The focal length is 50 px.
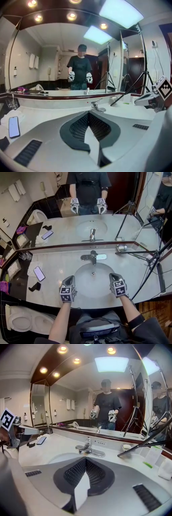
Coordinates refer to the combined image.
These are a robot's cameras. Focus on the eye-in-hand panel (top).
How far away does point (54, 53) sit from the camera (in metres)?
1.409

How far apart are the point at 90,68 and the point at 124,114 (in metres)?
1.069

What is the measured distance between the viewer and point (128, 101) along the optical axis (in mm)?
537

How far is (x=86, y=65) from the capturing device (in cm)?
109.1

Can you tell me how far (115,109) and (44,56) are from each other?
7.399ft

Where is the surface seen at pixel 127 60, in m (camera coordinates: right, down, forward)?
(0.766, -0.479, 0.711)

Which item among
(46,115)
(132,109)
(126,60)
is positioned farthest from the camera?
(126,60)

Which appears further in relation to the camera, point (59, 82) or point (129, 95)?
point (59, 82)

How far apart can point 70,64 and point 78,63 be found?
0.162 metres

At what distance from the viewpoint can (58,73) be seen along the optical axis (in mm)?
1977

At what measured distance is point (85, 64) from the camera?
107.1 cm

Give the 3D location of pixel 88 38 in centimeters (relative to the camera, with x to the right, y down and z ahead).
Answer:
(3.0, -83.5, 69.8)

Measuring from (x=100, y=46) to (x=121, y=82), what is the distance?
4.755 feet

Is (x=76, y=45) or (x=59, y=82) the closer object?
(x=76, y=45)

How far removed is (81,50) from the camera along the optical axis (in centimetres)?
93.8

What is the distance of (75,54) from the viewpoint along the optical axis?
6.683 feet

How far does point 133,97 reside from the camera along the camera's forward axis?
0.531m
